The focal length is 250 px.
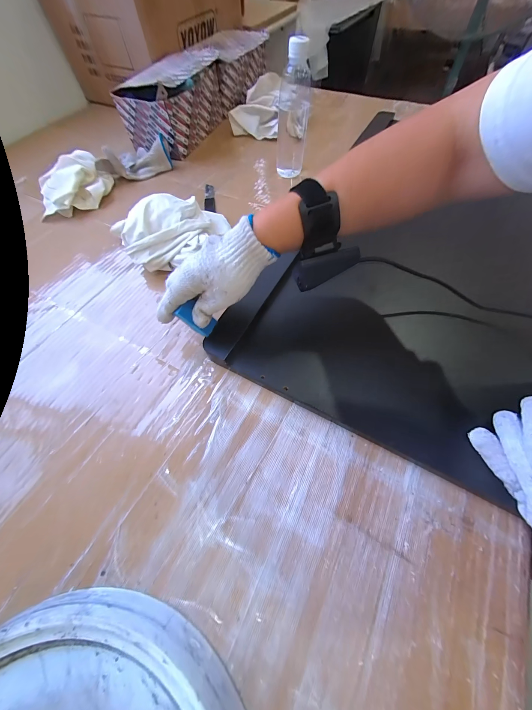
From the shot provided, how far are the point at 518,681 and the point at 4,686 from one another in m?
0.386

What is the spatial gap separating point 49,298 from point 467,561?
0.633 metres

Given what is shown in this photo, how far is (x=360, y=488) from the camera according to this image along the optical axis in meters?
0.253

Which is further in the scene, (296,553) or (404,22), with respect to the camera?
(404,22)

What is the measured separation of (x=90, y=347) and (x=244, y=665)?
378 mm

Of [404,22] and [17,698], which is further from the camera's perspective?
[404,22]

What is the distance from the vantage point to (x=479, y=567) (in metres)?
0.222

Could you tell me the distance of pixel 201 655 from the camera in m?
0.189

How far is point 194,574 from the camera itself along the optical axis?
0.733 ft

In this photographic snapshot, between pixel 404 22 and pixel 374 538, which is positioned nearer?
pixel 374 538

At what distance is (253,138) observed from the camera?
0.652 metres

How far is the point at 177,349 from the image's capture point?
34.3cm

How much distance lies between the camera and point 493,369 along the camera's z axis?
30.0cm

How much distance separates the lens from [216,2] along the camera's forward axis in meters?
0.733

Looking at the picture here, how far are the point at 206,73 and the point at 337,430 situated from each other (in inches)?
33.84

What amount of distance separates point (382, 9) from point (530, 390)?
7.797 feet

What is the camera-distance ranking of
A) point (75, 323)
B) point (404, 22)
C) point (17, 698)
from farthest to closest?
point (404, 22)
point (75, 323)
point (17, 698)

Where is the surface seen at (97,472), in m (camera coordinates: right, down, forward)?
(-0.186, 0.129, 0.271)

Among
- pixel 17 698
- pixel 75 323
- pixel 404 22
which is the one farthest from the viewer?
pixel 404 22

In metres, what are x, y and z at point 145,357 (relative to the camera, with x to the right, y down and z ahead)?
(-0.166, 0.004, 0.339)

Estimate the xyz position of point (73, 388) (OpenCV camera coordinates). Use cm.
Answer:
(-25.0, 4.3, 31.9)

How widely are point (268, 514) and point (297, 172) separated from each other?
0.657 metres

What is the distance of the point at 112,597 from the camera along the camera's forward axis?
210 millimetres
